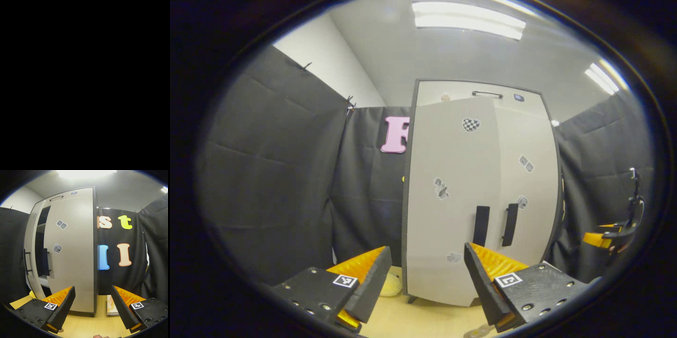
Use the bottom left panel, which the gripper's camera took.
Input: What is the distance between the camera and the surface at (133,252)? Tell me briefly.
Output: Along the camera's viewing axis, the surface at (133,252) is 0.796m out.
Input: I need the actual distance from the surface at (78,238) to the surface at (91,285), not the on-screen one. Tell me briefly.
Output: The surface at (78,238) and the surface at (91,285) are 0.246m apart.
Input: What's the length of the vector from the surface at (72,204) to the surface at (133,252)? Tell me briefly.
Output: The 3D distance between the surface at (72,204) and the surface at (133,252) comes to 0.893m.
Input: Not the pixel distance, the real one: how far is the surface at (91,238) from the surface at (47,255)? Tell me briefly.
Output: Between the surface at (91,238) and the surface at (47,255), the distance is 0.224m.
